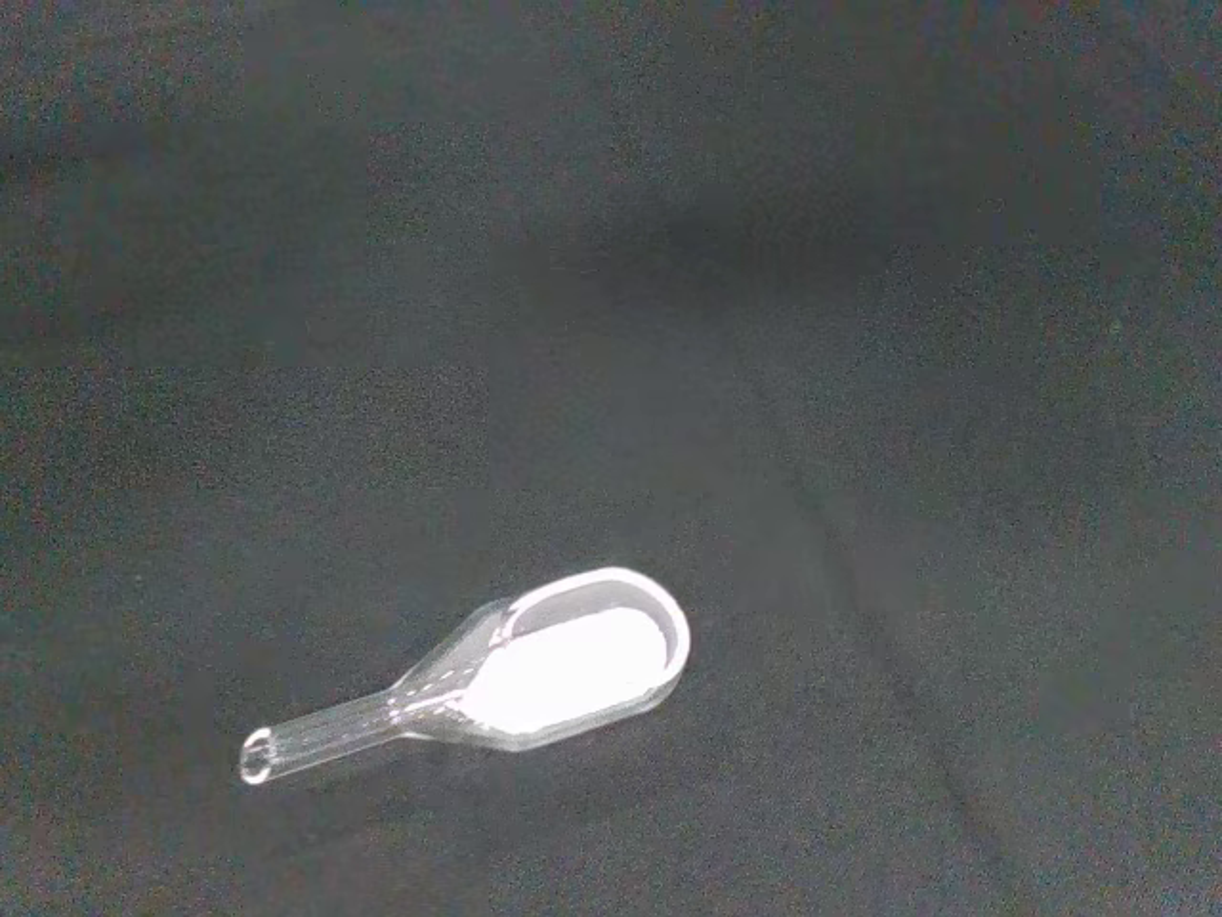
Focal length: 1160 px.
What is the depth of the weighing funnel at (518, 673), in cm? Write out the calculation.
Real size: about 11.2 cm
Edges: (236, 768), (686, 618)
Size in the image = sqrt((686 - 236)^2 + (768 - 618)^2) = 474 px
Depth = focal length * real size / size in the image = 1160 * 11.2 / 474 = 27.4 cm
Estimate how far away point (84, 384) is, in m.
0.343
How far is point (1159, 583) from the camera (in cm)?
31.6
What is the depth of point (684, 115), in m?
0.426
